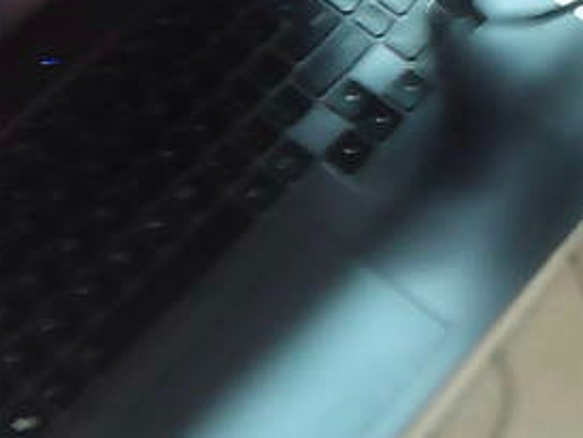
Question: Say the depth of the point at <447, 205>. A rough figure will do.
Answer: approx. 42 cm

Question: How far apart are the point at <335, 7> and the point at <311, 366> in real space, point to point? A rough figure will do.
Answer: approx. 17 cm

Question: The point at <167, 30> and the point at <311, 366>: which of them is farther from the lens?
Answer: the point at <167, 30>

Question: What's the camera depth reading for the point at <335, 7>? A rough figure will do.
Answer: approx. 46 cm

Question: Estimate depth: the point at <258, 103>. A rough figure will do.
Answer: approx. 44 cm

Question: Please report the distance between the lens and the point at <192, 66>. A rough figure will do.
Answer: approx. 45 cm

